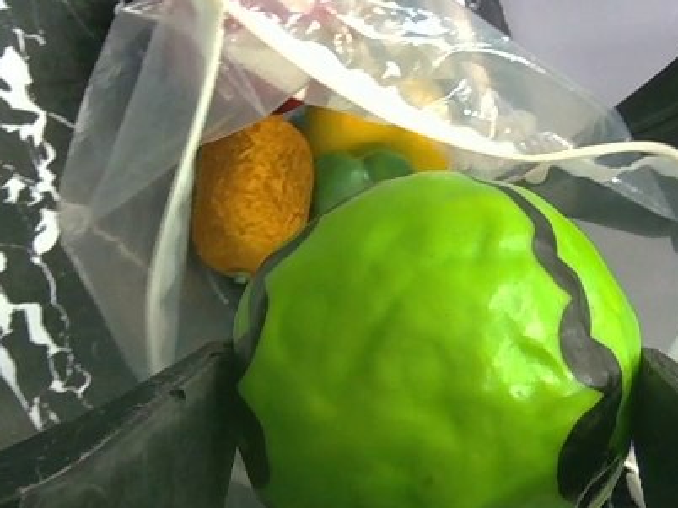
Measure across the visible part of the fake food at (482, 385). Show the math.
True span ≈ 6.6 cm
Endpoints: (238, 385), (629, 385)
Apparent span = 629 - 238 = 391 px
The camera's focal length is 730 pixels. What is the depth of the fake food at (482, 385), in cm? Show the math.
Depth = focal length * true span / apparent span = 730 * 6.6 / 391 = 12.3 cm
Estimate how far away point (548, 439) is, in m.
0.12
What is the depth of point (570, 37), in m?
0.69
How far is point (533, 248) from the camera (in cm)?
12.0
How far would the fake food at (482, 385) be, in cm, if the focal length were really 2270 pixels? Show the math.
Depth = focal length * true span / apparent span = 2270 * 6.6 / 391 = 38.3 cm
